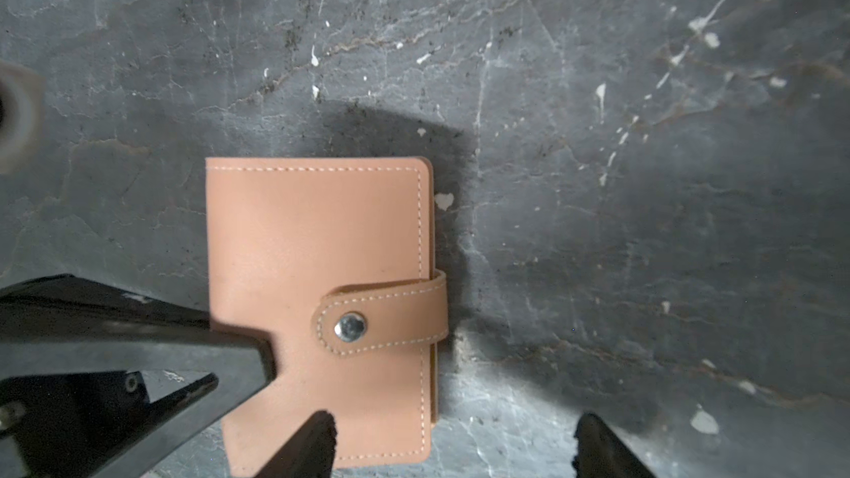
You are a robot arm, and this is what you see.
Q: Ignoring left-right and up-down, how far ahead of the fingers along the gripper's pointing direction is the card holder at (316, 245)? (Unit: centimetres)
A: 3.7 centimeters
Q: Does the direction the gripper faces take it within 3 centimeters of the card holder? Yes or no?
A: No
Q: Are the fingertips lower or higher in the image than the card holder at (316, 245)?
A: Lower
